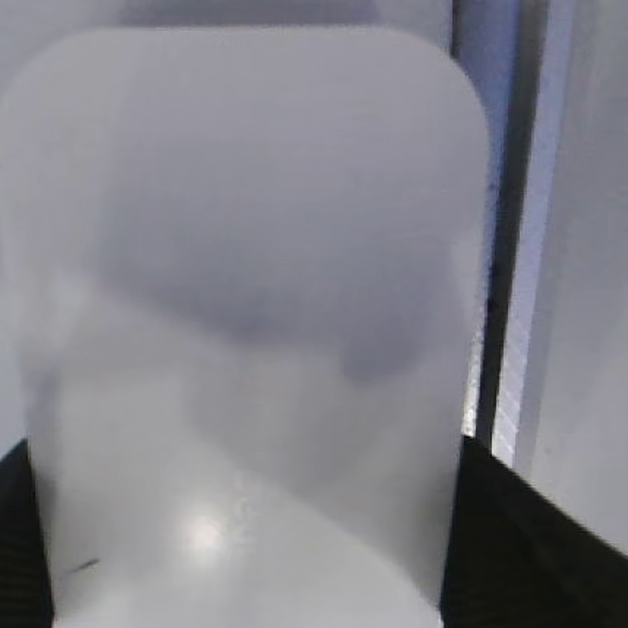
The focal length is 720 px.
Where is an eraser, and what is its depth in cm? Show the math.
Pixel: (252, 335)
Endpoints: (21, 364), (470, 364)
Size in the image = 470 - 21 = 449 px
True size ≈ 6.2 cm
Distance = focal length × true size / size in the image = 720 × 6.2 / 449 = 9.9 cm
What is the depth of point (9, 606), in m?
0.091
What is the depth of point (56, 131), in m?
0.091
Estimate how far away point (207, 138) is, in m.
0.089
